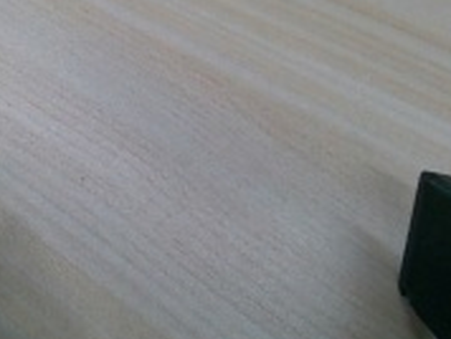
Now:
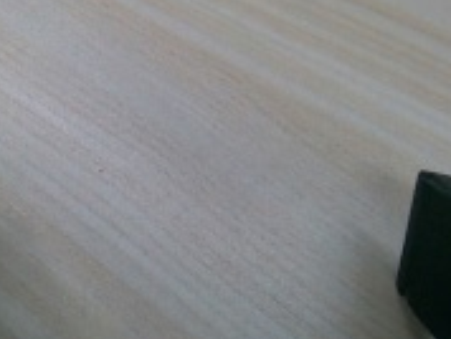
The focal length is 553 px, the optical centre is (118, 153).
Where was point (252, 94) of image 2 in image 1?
[233, 97]
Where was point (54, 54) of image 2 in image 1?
[33, 61]
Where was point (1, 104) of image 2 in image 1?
out of view
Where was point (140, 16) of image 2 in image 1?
[120, 20]
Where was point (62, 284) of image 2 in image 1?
[44, 295]
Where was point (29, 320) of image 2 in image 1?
[11, 332]
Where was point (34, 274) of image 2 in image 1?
[16, 285]
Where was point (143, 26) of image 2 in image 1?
[123, 30]
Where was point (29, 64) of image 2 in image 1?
[8, 72]
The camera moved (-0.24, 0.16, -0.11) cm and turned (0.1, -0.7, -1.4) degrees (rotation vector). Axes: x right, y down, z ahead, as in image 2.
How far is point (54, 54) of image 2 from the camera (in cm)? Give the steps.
Match in image 1: (33, 61)
Lens distortion: small
Without the rotation = (33, 61) rotated by (-0.1, 0.7, 1.4) degrees = (42, 60)
Shift in x = 42 - 54 = -12 px
Pixels from centre = 42 - 118 = -76 px
Depth = (focal length × move right - pixels from centre × move ahead) / shift = (553 × (-0.24) - (-76) × (-0.11)) / (-12) = (-132.72 - 8.36) / (-12) = -141.08 / (-12) = 11.8 cm
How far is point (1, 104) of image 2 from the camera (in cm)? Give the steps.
Match in image 1: out of view, so can't triangulate
Estimated depth ≈ 12.1 cm
